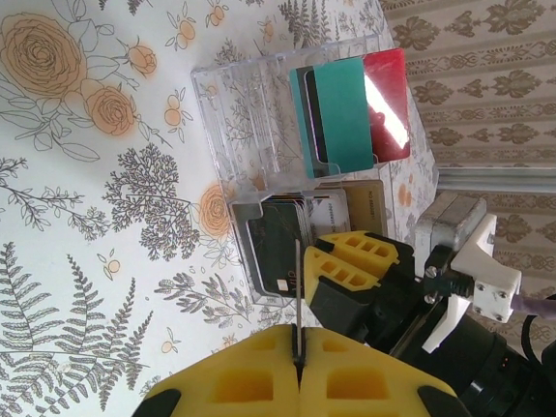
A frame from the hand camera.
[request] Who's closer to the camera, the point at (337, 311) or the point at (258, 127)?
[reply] the point at (337, 311)
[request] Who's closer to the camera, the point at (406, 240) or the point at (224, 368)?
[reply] the point at (224, 368)
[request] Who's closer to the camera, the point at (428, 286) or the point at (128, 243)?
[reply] the point at (428, 286)
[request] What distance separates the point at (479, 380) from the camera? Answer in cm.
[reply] 20.8 cm
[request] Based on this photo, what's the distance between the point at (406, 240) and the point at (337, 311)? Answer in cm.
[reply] 49.7 cm
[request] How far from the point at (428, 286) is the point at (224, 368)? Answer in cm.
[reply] 14.8 cm
